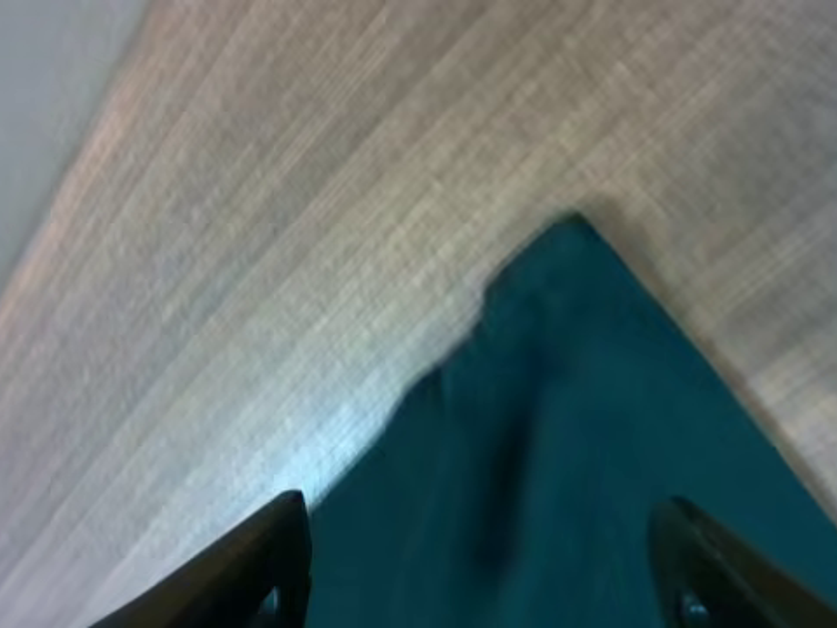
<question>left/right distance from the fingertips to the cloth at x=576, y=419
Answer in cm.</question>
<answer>right: 2.3 cm</answer>
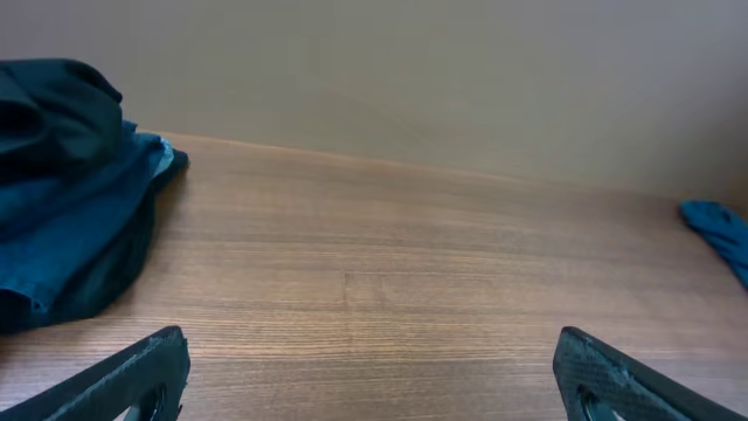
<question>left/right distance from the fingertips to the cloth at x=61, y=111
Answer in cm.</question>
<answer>left: 24.7 cm</answer>
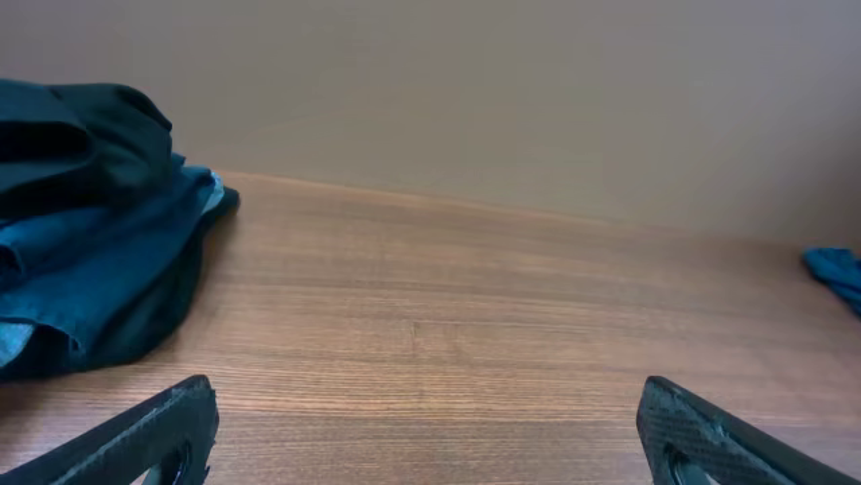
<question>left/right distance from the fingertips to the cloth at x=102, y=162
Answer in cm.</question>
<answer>left: 21.7 cm</answer>
